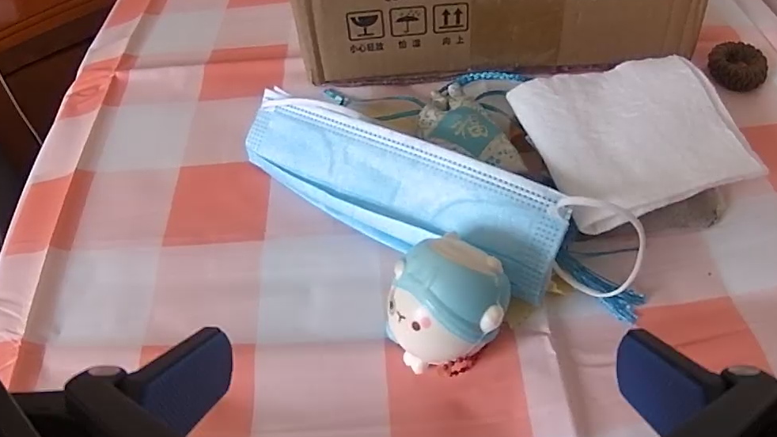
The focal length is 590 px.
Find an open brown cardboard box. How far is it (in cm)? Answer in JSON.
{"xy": [496, 11], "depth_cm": 32.6}
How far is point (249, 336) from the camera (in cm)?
24.8
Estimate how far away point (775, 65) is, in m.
0.38
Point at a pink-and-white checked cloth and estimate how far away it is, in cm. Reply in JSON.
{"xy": [180, 209], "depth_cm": 29.6}
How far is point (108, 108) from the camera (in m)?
0.35
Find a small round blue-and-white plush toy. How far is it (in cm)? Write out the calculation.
Position in the image: (449, 296)
Edge pixels: (393, 280), (495, 337)
Size in the image = √((495 − 393)² + (337 − 280)²) = 117 px
Real size ≈ 4.4 cm
Distance = focal length × real size ÷ size in the image = 590 × 4.4 ÷ 117 = 22.2 cm
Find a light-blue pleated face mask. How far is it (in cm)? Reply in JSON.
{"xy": [401, 185], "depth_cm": 27.0}
